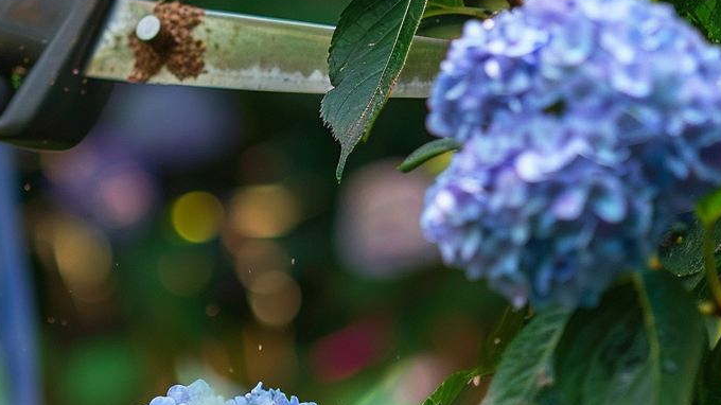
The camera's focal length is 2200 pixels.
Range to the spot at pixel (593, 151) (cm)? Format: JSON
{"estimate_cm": 62.4}
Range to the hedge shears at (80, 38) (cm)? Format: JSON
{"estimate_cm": 108.8}
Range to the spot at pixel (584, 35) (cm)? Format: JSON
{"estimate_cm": 62.8}
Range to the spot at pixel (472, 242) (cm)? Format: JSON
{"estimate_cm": 63.3}
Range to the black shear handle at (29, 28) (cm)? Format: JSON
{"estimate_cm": 111.1}
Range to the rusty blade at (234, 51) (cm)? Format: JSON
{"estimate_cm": 104.7}
